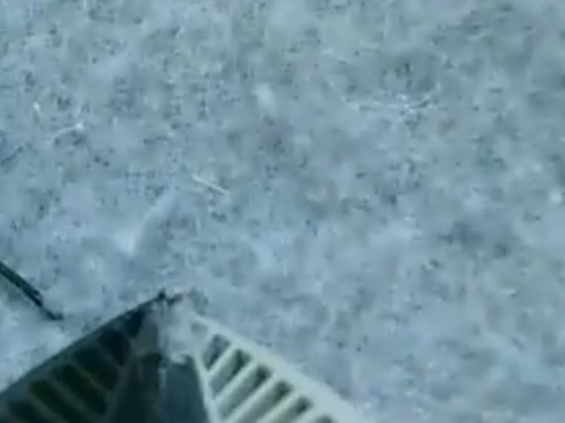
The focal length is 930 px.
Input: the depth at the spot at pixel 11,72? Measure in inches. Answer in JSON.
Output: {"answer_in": 5.8}
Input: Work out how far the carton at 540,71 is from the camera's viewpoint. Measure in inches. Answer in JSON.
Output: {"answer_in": null}
